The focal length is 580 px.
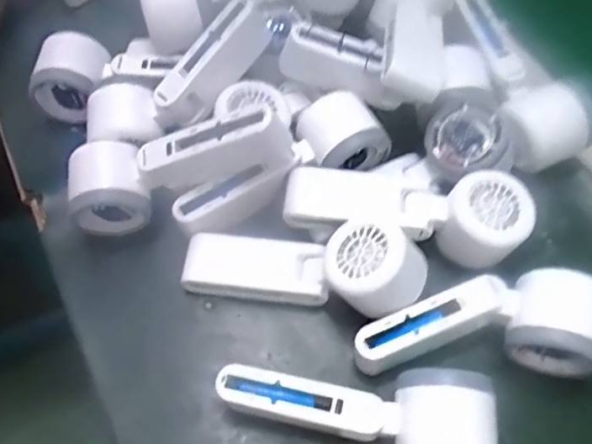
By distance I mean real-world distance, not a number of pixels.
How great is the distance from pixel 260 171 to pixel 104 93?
0.123m

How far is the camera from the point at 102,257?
0.413 meters

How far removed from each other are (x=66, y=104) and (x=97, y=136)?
0.067 metres

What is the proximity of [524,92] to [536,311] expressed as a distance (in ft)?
0.555

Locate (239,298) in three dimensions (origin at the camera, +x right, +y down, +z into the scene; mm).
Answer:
(-40, 53, 402)

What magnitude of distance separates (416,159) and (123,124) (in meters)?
0.218

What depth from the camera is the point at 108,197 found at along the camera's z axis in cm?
39.2

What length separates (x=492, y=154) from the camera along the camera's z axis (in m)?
0.400

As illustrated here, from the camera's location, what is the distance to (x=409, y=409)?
338 mm

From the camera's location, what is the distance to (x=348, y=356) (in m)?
0.395

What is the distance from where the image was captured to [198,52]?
0.405 metres

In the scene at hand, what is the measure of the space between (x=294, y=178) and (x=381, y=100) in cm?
9.8

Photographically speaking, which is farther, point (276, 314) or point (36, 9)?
point (36, 9)

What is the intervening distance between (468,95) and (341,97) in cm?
9.2

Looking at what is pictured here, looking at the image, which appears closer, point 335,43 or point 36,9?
point 335,43

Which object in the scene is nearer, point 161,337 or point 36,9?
point 161,337

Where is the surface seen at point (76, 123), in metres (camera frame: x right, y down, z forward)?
(-0.179, -0.080, 0.464)

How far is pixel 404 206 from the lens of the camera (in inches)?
15.66

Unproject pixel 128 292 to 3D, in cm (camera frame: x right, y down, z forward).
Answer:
(-12.0, 5.0, 40.7)

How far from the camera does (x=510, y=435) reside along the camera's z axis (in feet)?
1.243

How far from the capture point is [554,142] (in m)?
0.426
